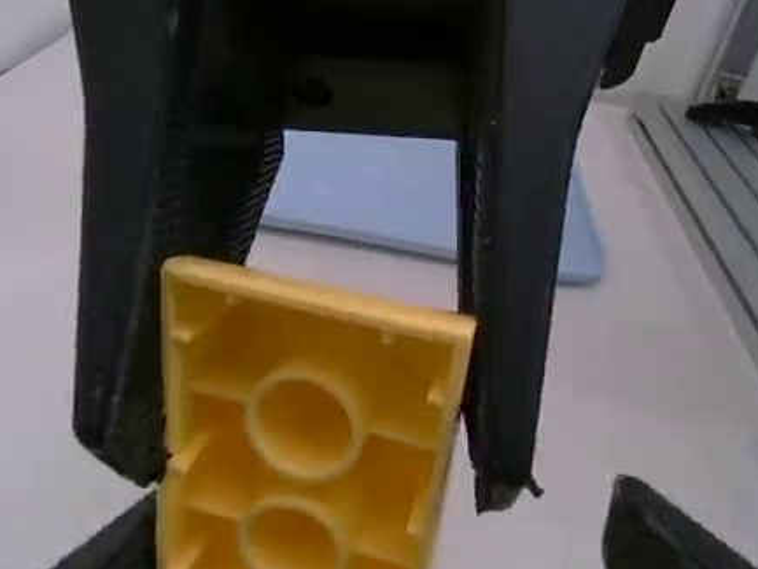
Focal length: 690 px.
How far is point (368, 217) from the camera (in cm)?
55.5
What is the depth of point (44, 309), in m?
0.410
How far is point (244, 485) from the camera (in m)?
0.077
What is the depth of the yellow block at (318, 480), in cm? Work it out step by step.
Physical size ~ 3.0 cm
Opposite edges: (169, 452), (442, 503)
Size in the image = sqrt((442 - 169)**2 + (503 - 452)**2) = 278 px
Distance from the camera = focal length * physical size / size in the image = 690 * 3.0 / 278 = 7.4 cm
